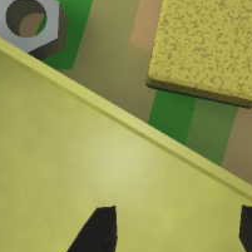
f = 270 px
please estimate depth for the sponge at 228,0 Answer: Roughly 134 mm
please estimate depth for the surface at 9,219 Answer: Roughly 155 mm
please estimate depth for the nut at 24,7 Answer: Roughly 154 mm
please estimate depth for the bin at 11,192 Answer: Roughly 155 mm
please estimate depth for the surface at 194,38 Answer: Roughly 133 mm
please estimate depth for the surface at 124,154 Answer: Roughly 155 mm
